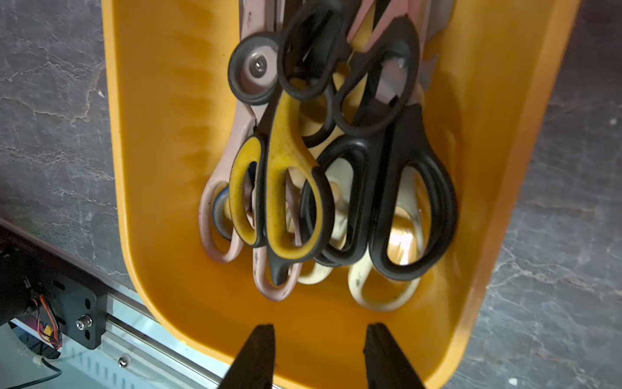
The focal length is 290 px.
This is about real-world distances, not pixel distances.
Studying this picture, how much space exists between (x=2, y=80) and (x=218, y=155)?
0.21 m

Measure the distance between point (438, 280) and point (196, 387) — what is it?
0.24 metres

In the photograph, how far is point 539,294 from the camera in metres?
0.16

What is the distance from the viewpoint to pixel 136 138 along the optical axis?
13.8 cm

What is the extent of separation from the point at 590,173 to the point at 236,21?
201 millimetres

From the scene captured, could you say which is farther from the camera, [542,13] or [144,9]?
[144,9]

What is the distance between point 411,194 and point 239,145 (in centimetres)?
9.7

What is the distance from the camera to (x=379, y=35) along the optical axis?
11.9 centimetres

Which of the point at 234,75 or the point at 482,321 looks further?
the point at 482,321

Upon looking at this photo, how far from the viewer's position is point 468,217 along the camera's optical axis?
114mm

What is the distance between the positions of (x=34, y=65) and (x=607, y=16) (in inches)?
14.27

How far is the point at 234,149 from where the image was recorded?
0.553 feet

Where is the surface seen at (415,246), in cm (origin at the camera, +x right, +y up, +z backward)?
(5.5, -2.5, -15.3)

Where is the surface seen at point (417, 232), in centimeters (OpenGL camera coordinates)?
(5.3, -1.7, -14.4)

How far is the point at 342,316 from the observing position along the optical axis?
178mm

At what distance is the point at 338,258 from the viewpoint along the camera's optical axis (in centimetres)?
13.7

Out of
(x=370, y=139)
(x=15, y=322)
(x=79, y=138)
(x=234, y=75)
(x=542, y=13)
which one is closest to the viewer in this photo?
(x=542, y=13)

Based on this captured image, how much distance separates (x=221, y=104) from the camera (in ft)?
0.59

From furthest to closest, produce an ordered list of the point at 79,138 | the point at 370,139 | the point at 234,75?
the point at 79,138 > the point at 234,75 > the point at 370,139

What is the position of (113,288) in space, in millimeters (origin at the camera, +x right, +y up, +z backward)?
(-179, -79, -270)

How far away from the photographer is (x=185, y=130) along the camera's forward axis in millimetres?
164

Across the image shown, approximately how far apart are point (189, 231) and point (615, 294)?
0.24 metres

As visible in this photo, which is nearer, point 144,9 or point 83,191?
point 144,9
